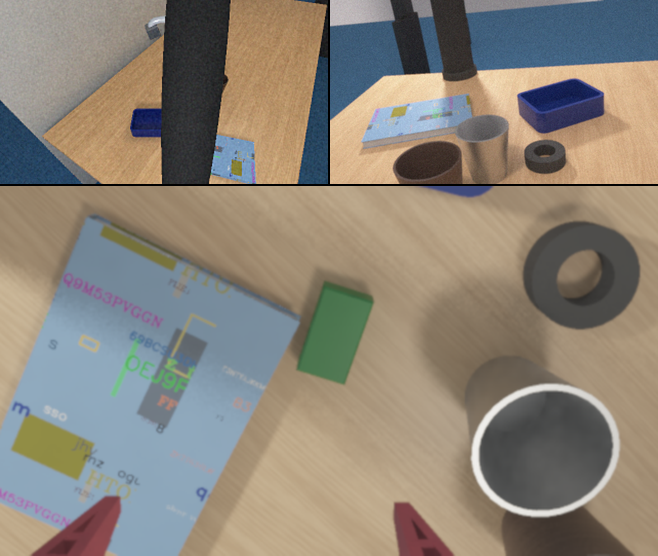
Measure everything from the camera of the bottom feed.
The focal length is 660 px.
Operator: Does aligning the hand with the roll of tape involve moving right? (yes/no)
Robot: yes
Operator: Is the block positioned less than 20 in from the arm's fingertips? (yes/no)
Robot: yes
Operator: Check the distance from my fingertips to the cup near (538,437). Roughly is fine.
Robot: 11 in
Operator: distance left right from fingers to the book? Roughly is fine.
Robot: 4 in left
Operator: What's the depth to the roll of tape? Roughly is fine.
Robot: 15 in
Operator: i need the depth for the book
Roughly is fine.
Robot: 16 in
